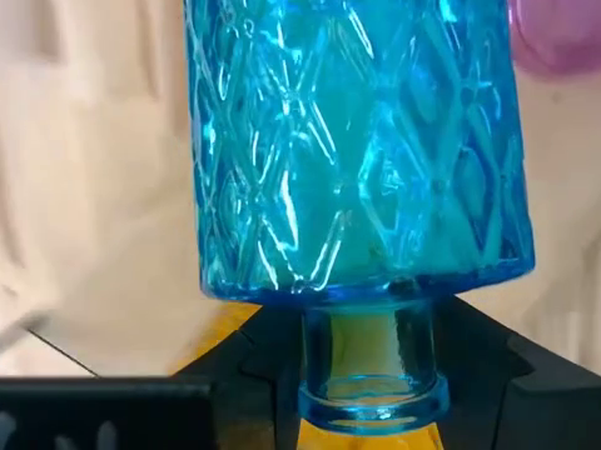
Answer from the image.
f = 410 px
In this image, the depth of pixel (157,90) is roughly 235 millimetres.
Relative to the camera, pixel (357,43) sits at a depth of 67 millimetres.
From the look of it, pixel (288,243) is 68 millimetres from the camera.
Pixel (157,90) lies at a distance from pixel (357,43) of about 196 millimetres.
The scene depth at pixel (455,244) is 69 millimetres.
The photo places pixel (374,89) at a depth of 68 millimetres.
